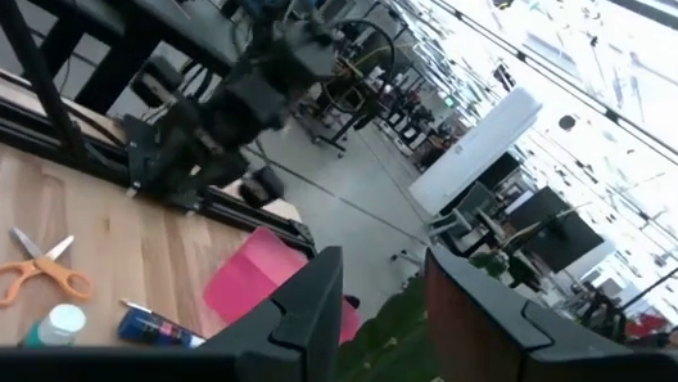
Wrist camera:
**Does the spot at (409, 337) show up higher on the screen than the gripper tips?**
No.

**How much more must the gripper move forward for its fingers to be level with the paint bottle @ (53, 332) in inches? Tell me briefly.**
6.8 in or so.

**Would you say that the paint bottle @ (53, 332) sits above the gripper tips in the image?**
No.

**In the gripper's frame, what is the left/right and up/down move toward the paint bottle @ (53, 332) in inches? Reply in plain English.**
9.6 in to the left and 6.5 in down to line up with the paint bottle @ (53, 332).

